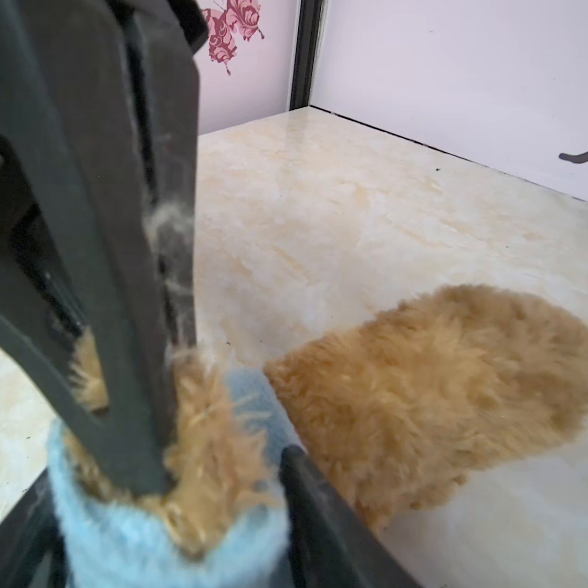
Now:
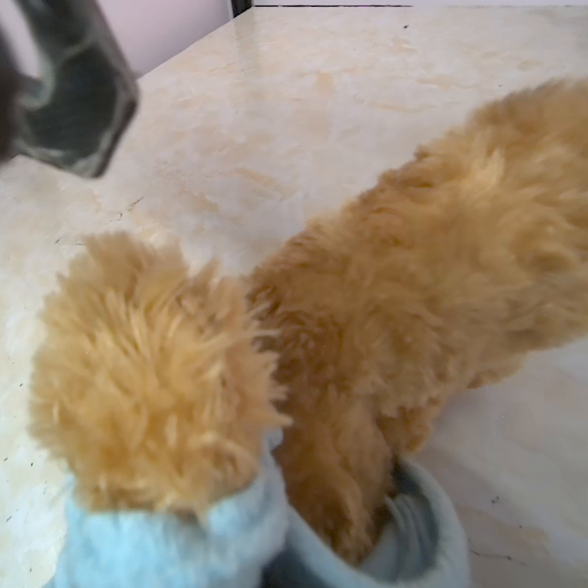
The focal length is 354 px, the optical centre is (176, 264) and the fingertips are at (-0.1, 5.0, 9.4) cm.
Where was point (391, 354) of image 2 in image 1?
[382, 448]
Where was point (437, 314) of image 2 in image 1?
[415, 423]
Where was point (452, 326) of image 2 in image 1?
[424, 435]
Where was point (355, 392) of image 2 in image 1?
[353, 474]
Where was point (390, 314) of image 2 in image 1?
[386, 415]
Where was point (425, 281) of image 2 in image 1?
[411, 396]
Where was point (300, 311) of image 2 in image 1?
[324, 398]
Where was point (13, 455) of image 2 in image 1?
[36, 437]
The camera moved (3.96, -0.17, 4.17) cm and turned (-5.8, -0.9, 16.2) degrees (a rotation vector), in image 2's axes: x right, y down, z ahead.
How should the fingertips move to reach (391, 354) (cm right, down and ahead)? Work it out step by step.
In image 1: (382, 448)
Lens distortion: small, but non-square pixels can throw off triangulation
Estimated depth ≈ 9.3 cm
Right of the camera ≈ 5.7 cm
Down from the camera ≈ 2.2 cm
Offset = (right, down, depth) - fingertips = (5.7, 2.2, 9.3) - (-0.1, 5.0, 9.4) = (5.8, -2.8, -0.1) cm
Between the fingers? no
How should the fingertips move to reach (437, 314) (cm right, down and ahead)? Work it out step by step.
In image 1: (415, 423)
Lens distortion: small
With the camera's turn undone = (415, 423) rotated by (5.8, 0.9, -16.2) degrees = (445, 313)
Disparity in x = 445 - 437 = 8 px, too small to triangulate
Estimated depth ≈ 9.1 cm
Right of the camera = (x - centre x) × depth / focal length = (437 - 176) × 9.1 / 354 = 6.7 cm
Down from the camera = (y - centre y) × depth / focal length = (314 - 264) × 9.1 / 354 = 1.3 cm
Offset = (right, down, depth) - fingertips = (6.7, 1.3, 9.1) - (-0.1, 5.0, 9.4) = (6.8, -3.7, -0.3) cm
Between the fingers? no
